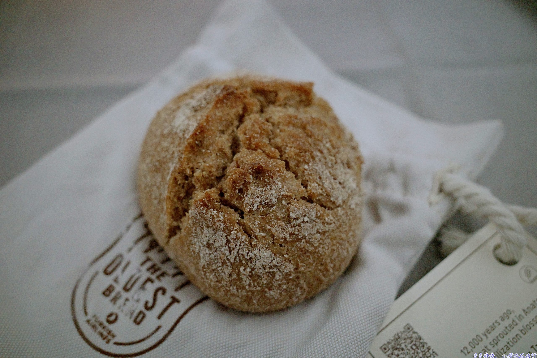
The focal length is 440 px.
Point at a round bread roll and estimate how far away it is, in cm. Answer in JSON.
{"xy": [253, 191], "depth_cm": 14.1}
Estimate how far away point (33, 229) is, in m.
0.173
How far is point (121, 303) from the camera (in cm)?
15.7
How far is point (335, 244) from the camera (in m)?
0.147
